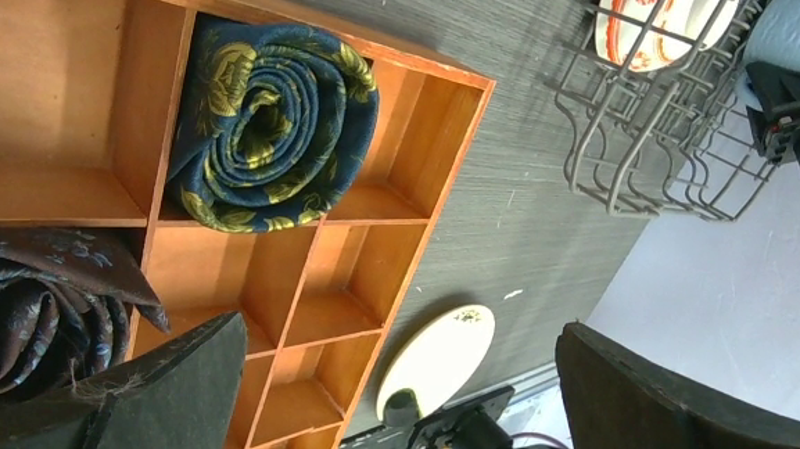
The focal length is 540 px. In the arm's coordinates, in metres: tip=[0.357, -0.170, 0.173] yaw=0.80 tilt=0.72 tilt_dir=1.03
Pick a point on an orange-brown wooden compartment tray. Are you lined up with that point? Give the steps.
Orange-brown wooden compartment tray: at (79, 21)
Spot straight below the gripper: (210, 153)
Offset right in the image ≈ -0.022 m
Offset up in the image ≈ 0.046 m
Image right, in the arm's axes = (cos(yaw), sin(yaw)) = (cos(0.80), sin(0.80)) = (0.697, 0.717)
Image up, in the arm's axes = (-sin(yaw), cos(yaw)) = (-0.717, 0.697)
Move = offset right × image right + offset up × image up = -0.022 × (0.697, 0.717) + 0.046 × (-0.717, 0.697) = (-0.048, 0.016) m
Target = tip + move = (0.357, -0.170) + (-0.048, 0.016) = (0.309, -0.154) m
Length of the move = √((-0.048)² + 0.016²) = 0.051 m
Lined up (within 0.02 m)? 0.051 ≥ 0.02, so no
